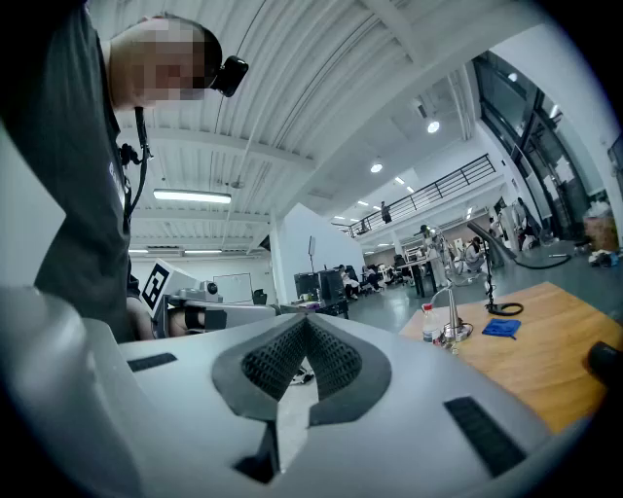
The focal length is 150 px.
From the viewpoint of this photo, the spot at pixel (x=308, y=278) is 3.3 m away.
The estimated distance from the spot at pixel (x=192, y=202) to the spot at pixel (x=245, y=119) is 2.0 m.
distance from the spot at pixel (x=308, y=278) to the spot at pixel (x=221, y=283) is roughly 3.1 m
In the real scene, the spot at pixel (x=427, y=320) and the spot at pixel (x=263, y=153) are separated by 2.1 m, point to point.
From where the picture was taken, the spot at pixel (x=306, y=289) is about 3.2 m away.
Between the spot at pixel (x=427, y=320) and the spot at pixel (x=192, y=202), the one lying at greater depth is the spot at pixel (x=192, y=202).
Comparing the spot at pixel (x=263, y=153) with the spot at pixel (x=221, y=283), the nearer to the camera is the spot at pixel (x=263, y=153).
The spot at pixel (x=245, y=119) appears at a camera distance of 1.2 m.
